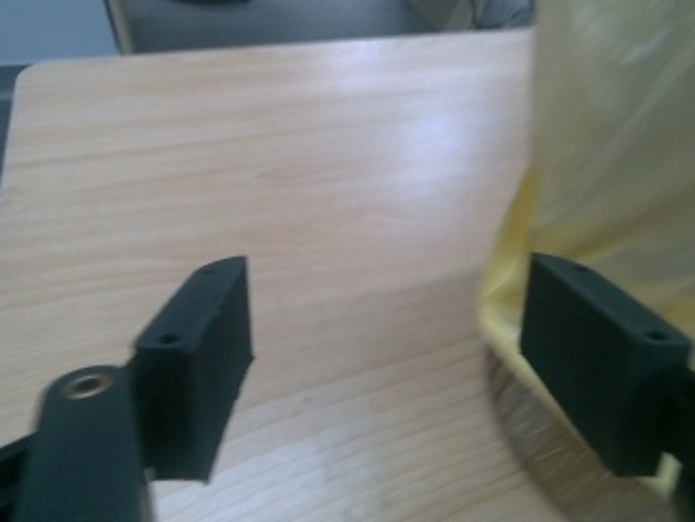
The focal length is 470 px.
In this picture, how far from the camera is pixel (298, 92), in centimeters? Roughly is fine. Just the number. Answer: 40
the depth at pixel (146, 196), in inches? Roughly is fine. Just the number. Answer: 12
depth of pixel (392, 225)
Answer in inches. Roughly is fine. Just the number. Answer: 12
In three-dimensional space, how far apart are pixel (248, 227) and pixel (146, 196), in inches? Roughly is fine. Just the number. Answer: 3
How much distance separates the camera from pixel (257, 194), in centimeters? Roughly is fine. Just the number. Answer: 31
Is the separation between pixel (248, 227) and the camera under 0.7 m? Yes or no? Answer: yes
